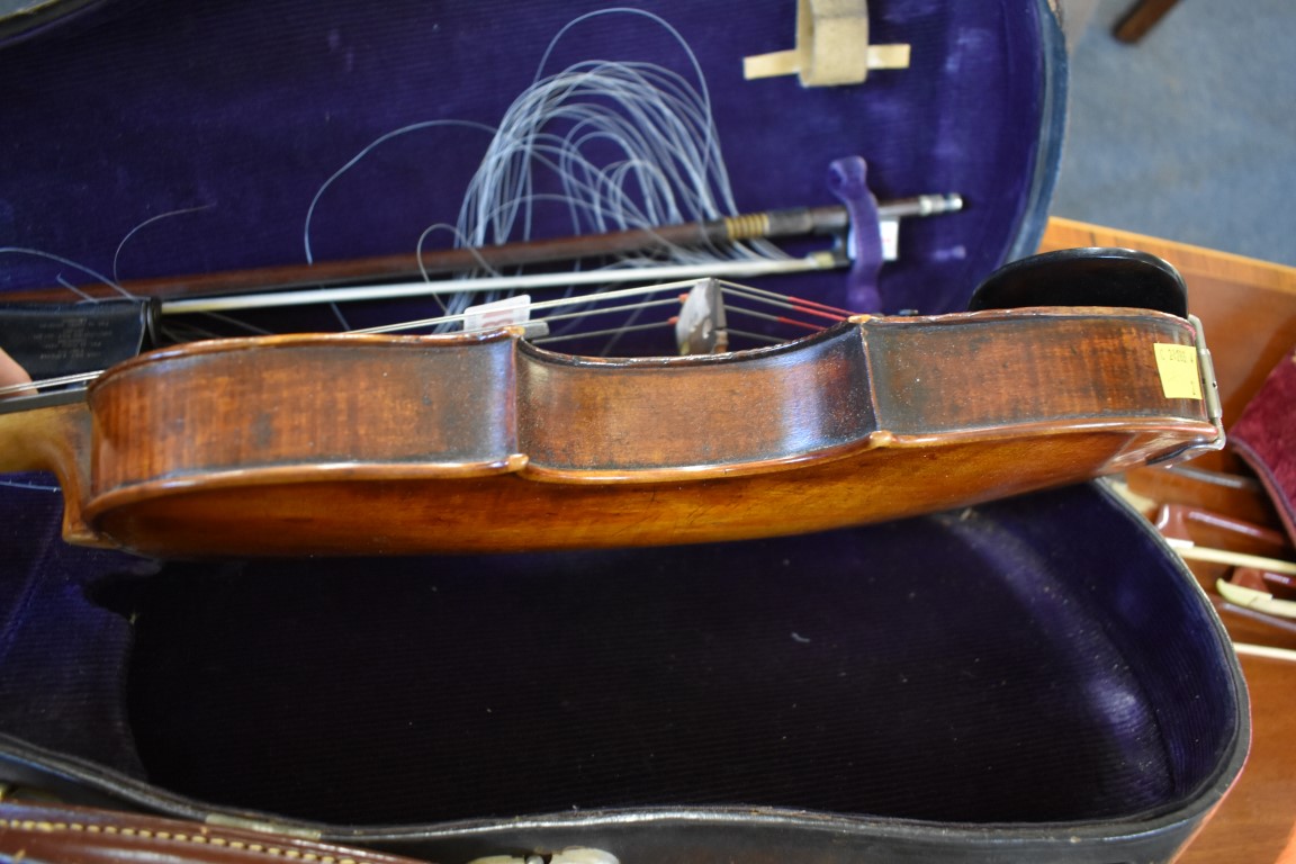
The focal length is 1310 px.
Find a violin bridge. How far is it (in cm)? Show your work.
Pixel: (702, 320)
Edges: (699, 352), (708, 279)
Span in pixels = √((708 - 699)² + (352 - 279)²) = 74 px
True span ≈ 2.5 cm
Distance = focal length · true span / span in pixels = 1310 · 2.5 / 74 = 44.3 cm
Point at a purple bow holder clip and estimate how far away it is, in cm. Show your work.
Pixel: (860, 232)
Edges: (849, 156), (870, 311)
Span in pixels = √((870 - 849)² + (311 - 156)²) = 156 px
True span ≈ 6.1 cm
Distance = focal length · true span / span in pixels = 1310 · 6.1 / 156 = 51.2 cm
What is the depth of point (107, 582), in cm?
42.5
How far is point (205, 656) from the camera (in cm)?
43.5
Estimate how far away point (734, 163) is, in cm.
52.6
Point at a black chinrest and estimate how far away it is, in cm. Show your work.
Pixel: (1085, 281)
Edges: (973, 291), (1181, 281)
Span in pixels = √((1181 - 973)² + (291 - 281)²) = 208 px
True span ≈ 6.8 cm
Distance = focal length · true span / span in pixels = 1310 · 6.8 / 208 = 42.8 cm
